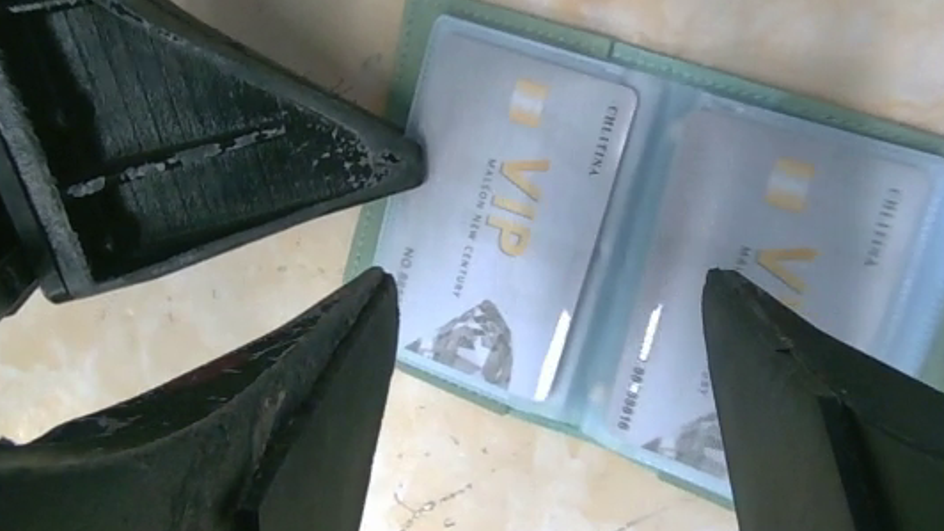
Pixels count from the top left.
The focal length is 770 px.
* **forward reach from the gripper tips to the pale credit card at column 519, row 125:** 5 cm
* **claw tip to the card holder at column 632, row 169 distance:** 5 cm
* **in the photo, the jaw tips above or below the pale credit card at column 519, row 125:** below
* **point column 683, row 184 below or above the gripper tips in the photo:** above
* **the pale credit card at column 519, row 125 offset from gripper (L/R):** left 1 cm
